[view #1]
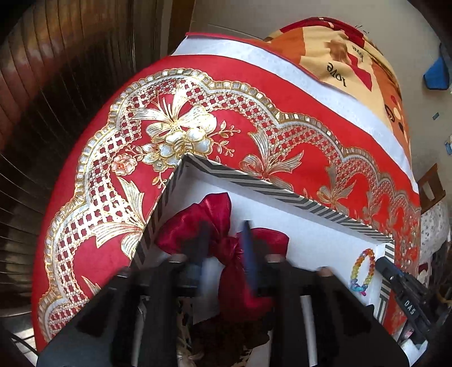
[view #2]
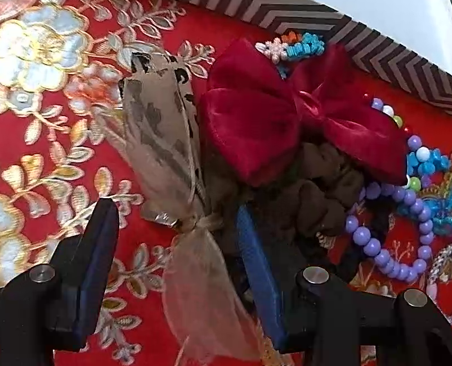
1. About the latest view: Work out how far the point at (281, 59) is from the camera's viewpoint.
7 inches
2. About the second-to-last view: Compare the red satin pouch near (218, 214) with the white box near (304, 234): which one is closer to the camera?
the red satin pouch
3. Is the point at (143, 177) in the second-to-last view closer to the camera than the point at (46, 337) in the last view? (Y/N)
N
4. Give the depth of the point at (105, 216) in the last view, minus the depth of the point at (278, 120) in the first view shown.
-3 inches
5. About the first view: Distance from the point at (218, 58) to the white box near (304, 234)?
10 inches
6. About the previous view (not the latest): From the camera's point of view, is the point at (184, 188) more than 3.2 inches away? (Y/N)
Y
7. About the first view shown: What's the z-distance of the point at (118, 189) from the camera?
6 inches
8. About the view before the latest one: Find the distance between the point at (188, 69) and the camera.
7 inches
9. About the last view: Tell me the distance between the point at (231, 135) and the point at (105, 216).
2 inches
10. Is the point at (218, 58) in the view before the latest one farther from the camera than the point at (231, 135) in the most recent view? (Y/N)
Y
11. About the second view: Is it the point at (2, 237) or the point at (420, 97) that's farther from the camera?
the point at (420, 97)
